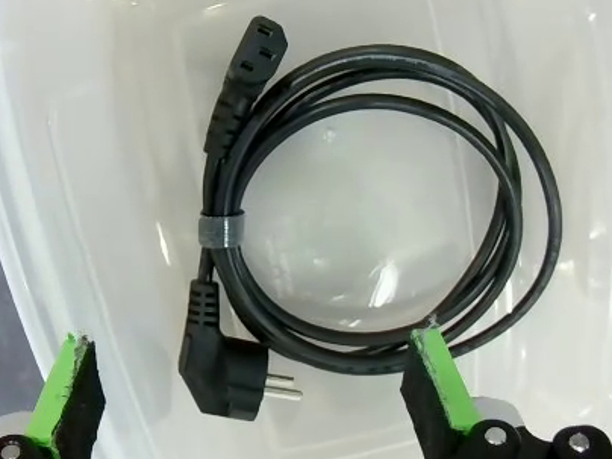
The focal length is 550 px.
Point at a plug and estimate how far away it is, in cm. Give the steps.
Pixel: (226, 374)
Edge pixels: (187, 387), (244, 341)
Apparent size = sqrt((244 - 187)^2 + (387 - 341)^2) = 73 px
True size ≈ 3.2 cm
Depth = focal length * true size / apparent size = 550 * 3.2 / 73 = 24.1 cm
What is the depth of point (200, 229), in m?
0.218
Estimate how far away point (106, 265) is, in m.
0.239
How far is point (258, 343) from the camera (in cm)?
24.1
